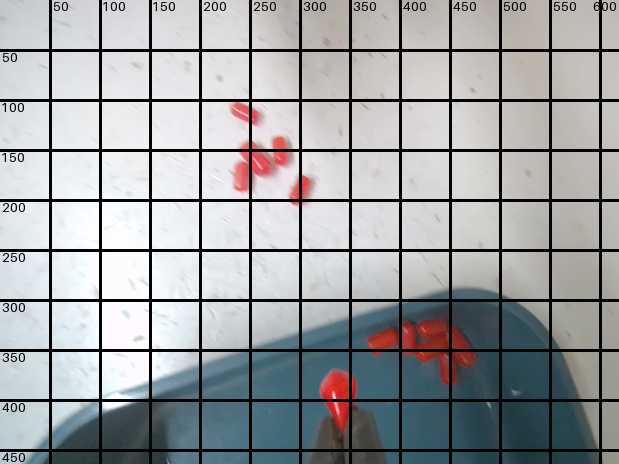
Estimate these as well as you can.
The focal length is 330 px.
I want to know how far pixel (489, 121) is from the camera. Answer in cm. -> 24.1 cm
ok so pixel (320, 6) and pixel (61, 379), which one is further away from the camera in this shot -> Pixel (320, 6)
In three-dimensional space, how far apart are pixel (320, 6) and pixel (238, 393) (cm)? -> 25.9 cm
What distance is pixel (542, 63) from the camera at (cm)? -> 25.3 cm
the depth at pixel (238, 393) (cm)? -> 19.9 cm
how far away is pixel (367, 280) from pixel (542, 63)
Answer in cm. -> 21.5 cm
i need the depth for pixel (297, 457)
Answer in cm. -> 19.2 cm
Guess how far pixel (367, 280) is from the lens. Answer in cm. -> 21.5 cm
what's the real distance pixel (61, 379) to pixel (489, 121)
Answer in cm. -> 32.4 cm
